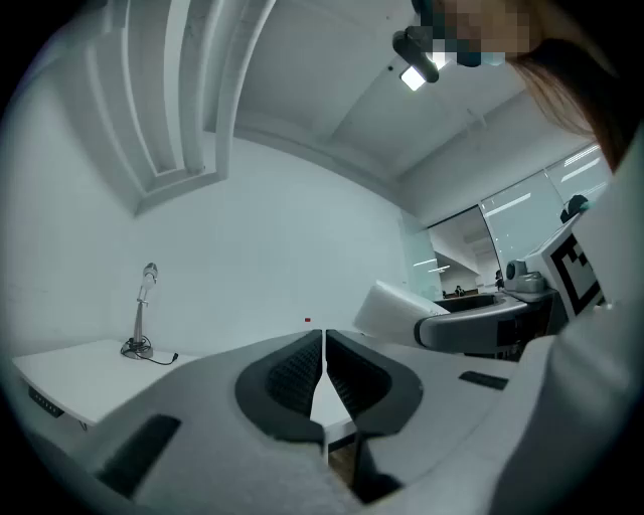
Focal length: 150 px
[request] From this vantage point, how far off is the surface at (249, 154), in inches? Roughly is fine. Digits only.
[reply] 42
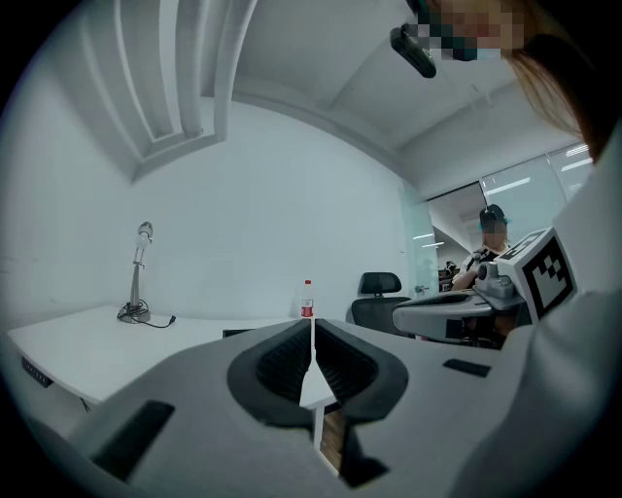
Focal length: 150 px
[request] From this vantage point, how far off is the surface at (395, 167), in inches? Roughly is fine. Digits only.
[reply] 82
